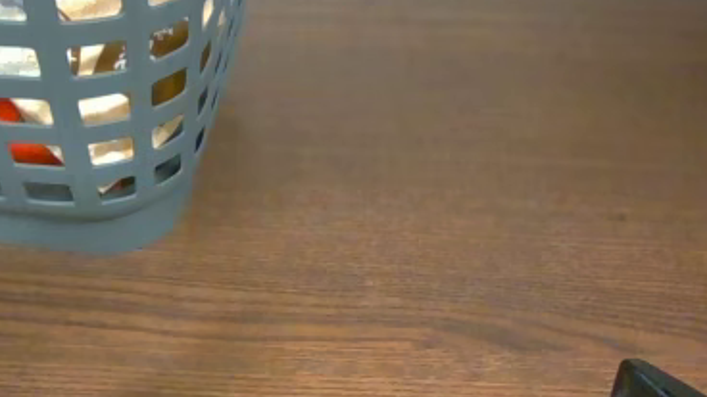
distance from the surface at (679, 77) to the surface at (375, 4) is roughly 10 inches
Comparing the surface at (373, 376) with the surface at (379, 70), the object at greater depth is the surface at (379, 70).
The surface at (375, 4) sits 21 inches from the camera.
Comparing the surface at (679, 77) and the surface at (542, 351), the more distant object is the surface at (679, 77).
The depth of the surface at (337, 139) is 15 inches.
As far as I can tell, the surface at (121, 179) is 11 inches from the camera.
